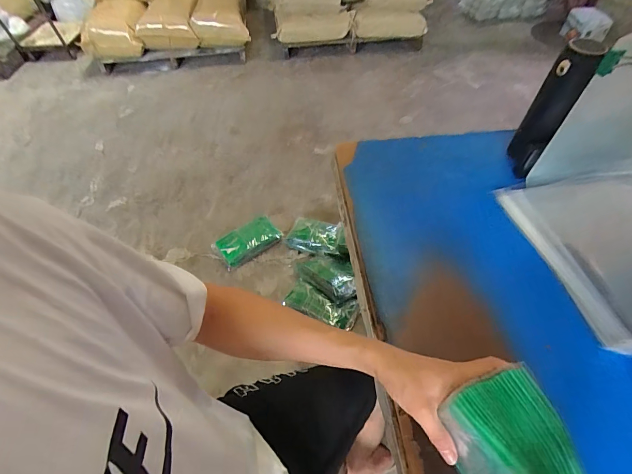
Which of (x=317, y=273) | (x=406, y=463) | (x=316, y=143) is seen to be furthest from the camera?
(x=316, y=143)

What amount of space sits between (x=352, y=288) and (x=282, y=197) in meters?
0.701

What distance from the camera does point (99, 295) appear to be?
0.897ft

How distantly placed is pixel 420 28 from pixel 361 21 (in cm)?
36.6

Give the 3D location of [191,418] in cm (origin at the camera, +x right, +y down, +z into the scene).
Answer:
(-13.1, 19.0, 35.3)

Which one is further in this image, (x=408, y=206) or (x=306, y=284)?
(x=306, y=284)

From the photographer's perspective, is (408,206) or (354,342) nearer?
(354,342)

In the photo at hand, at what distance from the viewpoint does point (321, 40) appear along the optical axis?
235.9 cm

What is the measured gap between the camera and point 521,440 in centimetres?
31.2

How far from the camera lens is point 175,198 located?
1692 mm

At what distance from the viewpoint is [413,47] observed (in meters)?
2.129

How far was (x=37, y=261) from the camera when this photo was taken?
237mm

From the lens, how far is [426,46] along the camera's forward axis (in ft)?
6.866

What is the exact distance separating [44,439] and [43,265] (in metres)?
0.113

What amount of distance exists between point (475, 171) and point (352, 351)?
0.455 metres

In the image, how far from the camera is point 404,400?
0.376 metres

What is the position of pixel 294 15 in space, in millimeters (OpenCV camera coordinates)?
(-153, -1575, 2391)

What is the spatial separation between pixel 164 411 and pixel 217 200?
1.522m

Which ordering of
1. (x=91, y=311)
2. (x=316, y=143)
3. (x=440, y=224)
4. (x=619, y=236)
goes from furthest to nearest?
(x=316, y=143) > (x=619, y=236) > (x=440, y=224) > (x=91, y=311)

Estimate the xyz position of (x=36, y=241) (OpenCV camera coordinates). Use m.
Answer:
(-0.199, 0.003, 0.239)

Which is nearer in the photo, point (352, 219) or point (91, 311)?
point (91, 311)

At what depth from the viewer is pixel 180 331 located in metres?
0.385

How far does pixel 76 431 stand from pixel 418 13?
2431mm
